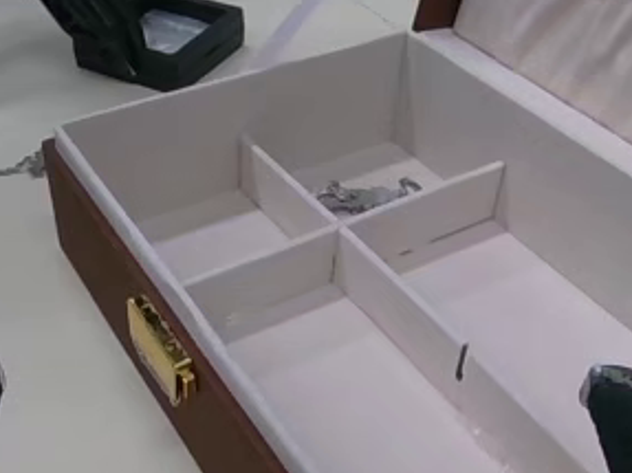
Question: Depth-wise, which is further back, the spot at (472, 133) or the spot at (238, 375)?
Answer: spot at (472, 133)

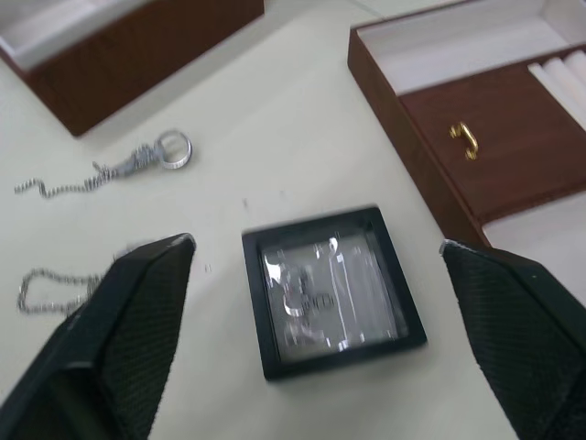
Question: Depth-wise, which is further back, the spot at (264, 51) or the spot at (309, 372)?
Answer: spot at (264, 51)

